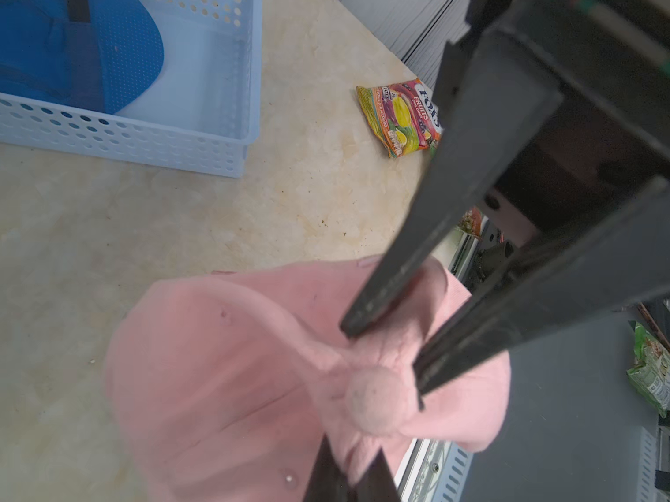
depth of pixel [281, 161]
Pixel [281, 161] sits about 43.5 centimetres away.
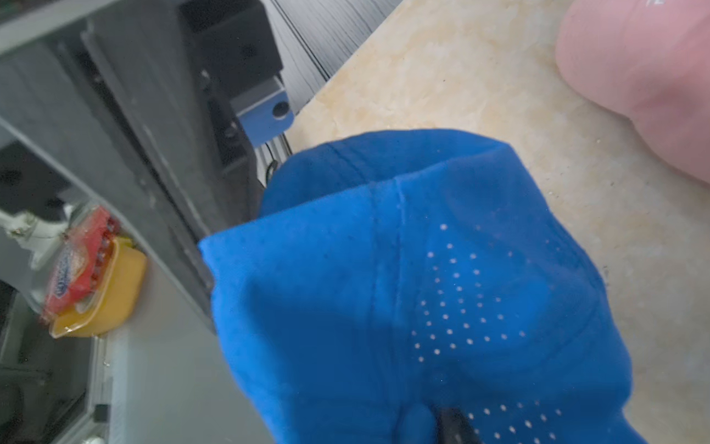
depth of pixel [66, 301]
Pixel [66, 301] sits about 78.1 centimetres away.
